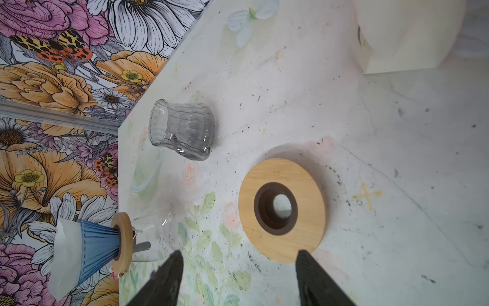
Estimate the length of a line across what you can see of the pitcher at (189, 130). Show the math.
Physical span ~ 12.2 cm
Opposite edges: (149, 125), (213, 133)
Apparent span = sqrt((213 - 149)**2 + (133 - 125)**2) = 64 px
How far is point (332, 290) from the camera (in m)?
0.065
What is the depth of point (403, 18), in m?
0.132
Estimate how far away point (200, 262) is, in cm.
34.6
